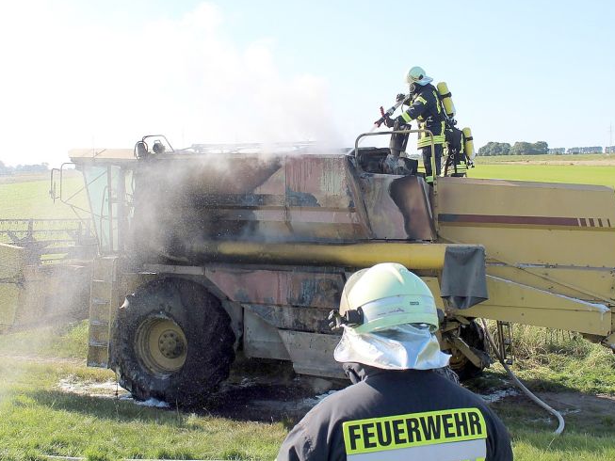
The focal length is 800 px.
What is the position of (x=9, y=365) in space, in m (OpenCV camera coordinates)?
(-3.81, 1.73, 10.37)

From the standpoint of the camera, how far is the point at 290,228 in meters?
8.33

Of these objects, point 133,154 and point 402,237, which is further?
point 133,154

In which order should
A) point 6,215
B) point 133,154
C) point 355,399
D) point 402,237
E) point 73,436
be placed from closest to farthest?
point 355,399 < point 73,436 < point 402,237 < point 133,154 < point 6,215

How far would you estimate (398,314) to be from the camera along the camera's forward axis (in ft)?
7.85

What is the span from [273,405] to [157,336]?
1544mm

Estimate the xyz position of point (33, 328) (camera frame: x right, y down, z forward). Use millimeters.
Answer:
(-3591, 1290, 10598)

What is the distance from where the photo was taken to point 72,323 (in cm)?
1133

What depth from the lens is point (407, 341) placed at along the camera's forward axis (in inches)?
93.2

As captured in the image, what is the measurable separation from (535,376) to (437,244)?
2.84 metres

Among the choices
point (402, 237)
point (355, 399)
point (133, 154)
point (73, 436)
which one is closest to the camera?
point (355, 399)

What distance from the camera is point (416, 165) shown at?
9068 mm

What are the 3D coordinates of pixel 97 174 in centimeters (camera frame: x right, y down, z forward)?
(-254, -68, 973)

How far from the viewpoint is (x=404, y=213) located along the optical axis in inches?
317

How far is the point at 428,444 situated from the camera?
2.24 meters

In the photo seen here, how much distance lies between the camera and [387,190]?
808cm

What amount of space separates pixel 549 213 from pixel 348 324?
5.92 m

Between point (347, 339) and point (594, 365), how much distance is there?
8.21m

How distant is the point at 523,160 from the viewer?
7023 centimetres

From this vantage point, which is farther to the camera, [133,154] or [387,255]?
[133,154]

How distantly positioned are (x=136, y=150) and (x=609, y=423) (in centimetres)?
577

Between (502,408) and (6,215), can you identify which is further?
(6,215)

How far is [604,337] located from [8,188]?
143 ft
